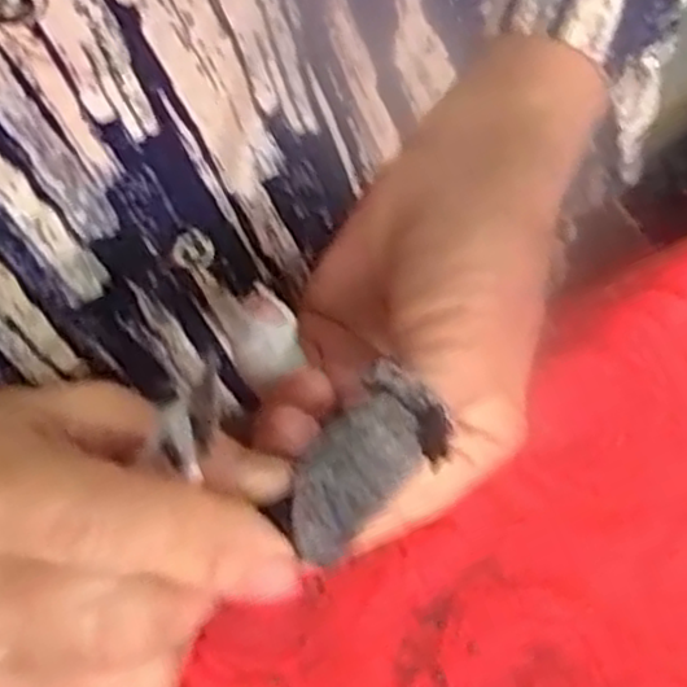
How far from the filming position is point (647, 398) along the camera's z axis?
26.9 cm

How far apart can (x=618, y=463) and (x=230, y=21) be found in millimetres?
168

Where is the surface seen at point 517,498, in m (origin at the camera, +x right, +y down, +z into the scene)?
(0.053, 0.046, 0.273)

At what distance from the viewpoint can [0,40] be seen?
185 mm

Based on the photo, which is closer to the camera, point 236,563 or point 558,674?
point 236,563

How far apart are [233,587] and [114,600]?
0.02 m

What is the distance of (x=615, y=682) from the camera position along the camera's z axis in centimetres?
25.3

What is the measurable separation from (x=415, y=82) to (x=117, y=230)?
3.61 inches

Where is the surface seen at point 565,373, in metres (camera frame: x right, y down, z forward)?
(0.069, 0.009, 0.275)

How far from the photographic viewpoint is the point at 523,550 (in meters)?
0.27

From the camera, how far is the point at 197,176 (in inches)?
9.45

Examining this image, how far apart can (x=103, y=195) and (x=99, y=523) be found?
3.50 inches

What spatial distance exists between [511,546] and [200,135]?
0.487 feet

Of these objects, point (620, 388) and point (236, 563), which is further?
point (620, 388)

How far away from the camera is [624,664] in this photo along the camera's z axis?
9.99 inches

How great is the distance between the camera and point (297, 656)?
264 mm

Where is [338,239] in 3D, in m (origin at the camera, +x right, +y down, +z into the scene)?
(-0.001, -0.030, 0.258)

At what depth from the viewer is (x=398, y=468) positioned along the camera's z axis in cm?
21.2

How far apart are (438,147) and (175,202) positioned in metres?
0.07

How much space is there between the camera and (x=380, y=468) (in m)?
0.21
